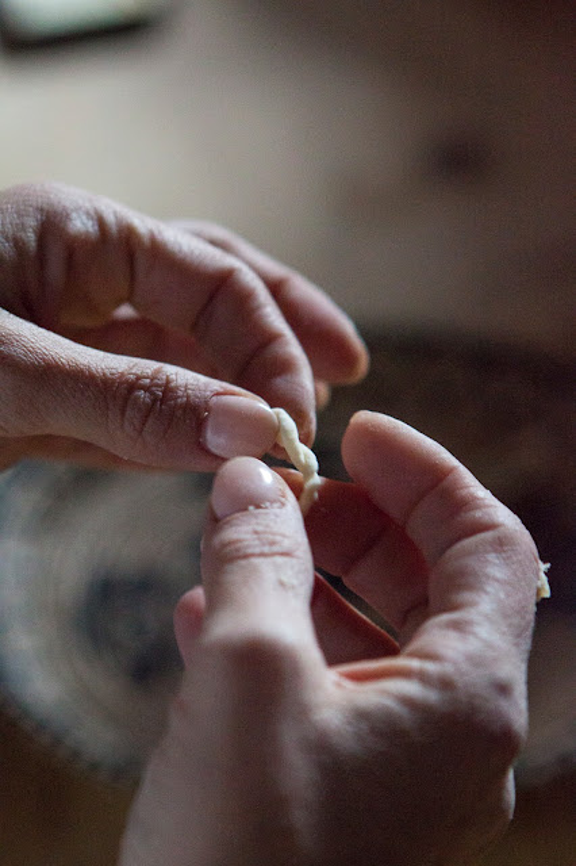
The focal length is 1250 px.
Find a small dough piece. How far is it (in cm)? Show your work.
Pixel: (299, 458)
Endpoints: (280, 409), (314, 499)
Size in the image = sqrt((314 - 280)**2 + (499 - 409)**2) = 96 px
Real size ~ 1.8 cm
Distance from the camera = focal length * real size / size in the image = 1250 * 1.8 / 96 = 23.4 cm
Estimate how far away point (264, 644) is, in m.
0.180
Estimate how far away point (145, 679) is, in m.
0.311
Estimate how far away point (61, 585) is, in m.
0.323
